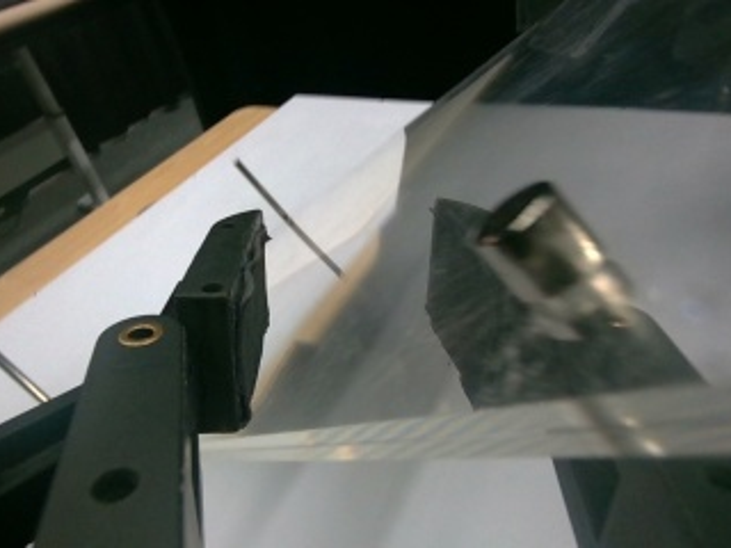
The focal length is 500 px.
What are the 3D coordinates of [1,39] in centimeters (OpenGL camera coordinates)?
(-82.5, 53.1, -104.9)

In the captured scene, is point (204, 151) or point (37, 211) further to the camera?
point (37, 211)

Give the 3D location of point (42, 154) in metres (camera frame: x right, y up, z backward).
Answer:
(-1.129, 0.419, -1.635)

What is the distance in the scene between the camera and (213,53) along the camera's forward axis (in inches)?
47.60

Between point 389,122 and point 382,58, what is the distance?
1.599ft

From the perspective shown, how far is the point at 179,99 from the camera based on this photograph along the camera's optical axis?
2.606 metres

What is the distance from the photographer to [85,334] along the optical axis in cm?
34.8

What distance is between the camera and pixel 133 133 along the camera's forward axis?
7.930ft

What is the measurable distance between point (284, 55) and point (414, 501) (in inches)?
42.13

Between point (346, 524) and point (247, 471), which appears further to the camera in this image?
point (247, 471)

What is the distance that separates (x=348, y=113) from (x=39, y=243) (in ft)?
5.409

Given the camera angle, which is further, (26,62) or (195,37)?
(26,62)

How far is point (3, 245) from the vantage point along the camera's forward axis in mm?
1753

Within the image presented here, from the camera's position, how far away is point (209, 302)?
7.6 centimetres

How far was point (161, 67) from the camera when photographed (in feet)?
7.999

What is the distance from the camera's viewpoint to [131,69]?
7.506 feet

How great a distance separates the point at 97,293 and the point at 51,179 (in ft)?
6.791

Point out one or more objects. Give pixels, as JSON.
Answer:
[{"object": "short silver metal stud", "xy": [551, 250]}]
